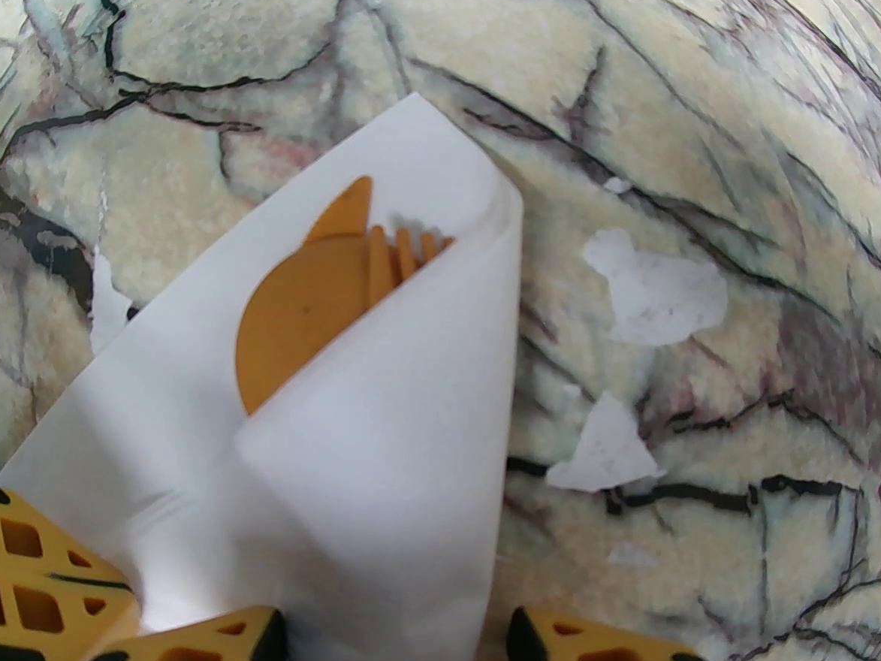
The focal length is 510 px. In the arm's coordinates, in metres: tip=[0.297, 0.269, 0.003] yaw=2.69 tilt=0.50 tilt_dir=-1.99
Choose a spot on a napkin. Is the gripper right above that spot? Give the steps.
Napkin: pixel (346, 506)
Where the gripper would land: (415, 594)
Gap right in the picture ~ -0.013 m
Gap up in the picture ~ 0.019 m
Picture right, in the arm's axes = (cos(yaw), sin(yaw)) = (cos(2.69), sin(2.69)) = (-0.900, 0.436)
Picture up, in the arm's axes = (-sin(yaw), cos(yaw)) = (-0.436, -0.900)
Move = gap right * picture right + gap up * picture up = -0.013 * (-0.900, 0.436) + 0.019 * (-0.436, -0.900) = (0.003, -0.023) m
New position = tip + move = (0.297, 0.269) + (0.003, -0.023) = (0.300, 0.246) m
Length of the move = sqrt(0.003**2 + (-0.023)**2) = 0.023 m
Lined up (within 0.02 m)? 0.023 >= 0.02, so no
